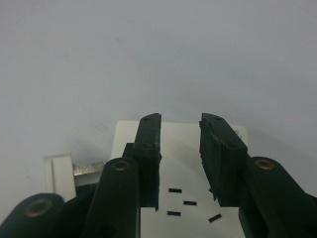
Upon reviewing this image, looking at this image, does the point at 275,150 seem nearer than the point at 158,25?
Yes

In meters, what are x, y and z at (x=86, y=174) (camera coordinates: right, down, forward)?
(-0.049, 0.038, 0.148)

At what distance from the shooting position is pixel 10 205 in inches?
6.35

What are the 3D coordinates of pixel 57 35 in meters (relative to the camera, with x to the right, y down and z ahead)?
(-0.094, -0.078, 0.201)

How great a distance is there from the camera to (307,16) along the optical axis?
17.0 centimetres

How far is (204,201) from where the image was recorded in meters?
0.121

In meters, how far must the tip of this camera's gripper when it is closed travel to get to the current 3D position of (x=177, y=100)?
0.057

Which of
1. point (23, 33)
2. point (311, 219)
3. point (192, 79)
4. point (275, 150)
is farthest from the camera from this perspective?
point (23, 33)

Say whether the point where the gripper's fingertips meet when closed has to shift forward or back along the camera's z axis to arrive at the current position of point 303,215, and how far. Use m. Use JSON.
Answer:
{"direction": "back", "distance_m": 0.060}

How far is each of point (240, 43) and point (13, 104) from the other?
198 mm

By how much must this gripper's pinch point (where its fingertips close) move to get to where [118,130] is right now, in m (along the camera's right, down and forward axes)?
(-0.037, 0.001, 0.027)

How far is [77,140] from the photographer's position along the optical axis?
0.553ft

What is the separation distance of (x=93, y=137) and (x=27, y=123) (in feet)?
0.198

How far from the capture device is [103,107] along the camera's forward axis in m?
0.173

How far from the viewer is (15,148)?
174 mm

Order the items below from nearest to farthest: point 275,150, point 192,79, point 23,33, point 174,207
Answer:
point 174,207 < point 275,150 < point 192,79 < point 23,33

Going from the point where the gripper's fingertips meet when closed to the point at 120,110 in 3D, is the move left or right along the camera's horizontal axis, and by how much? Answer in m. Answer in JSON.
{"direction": "left", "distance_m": 0.041}

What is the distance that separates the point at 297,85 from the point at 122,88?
13.3 centimetres

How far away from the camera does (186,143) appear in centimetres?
13.1

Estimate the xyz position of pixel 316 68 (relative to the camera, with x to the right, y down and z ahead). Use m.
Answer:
(0.118, -0.037, 0.157)

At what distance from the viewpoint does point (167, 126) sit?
135 mm

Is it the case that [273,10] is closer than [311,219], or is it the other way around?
[311,219]

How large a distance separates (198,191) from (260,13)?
15.4 cm

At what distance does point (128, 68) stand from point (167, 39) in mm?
42

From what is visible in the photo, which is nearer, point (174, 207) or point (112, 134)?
point (174, 207)

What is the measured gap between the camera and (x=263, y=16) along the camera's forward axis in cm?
17.6

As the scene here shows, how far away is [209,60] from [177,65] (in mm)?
26
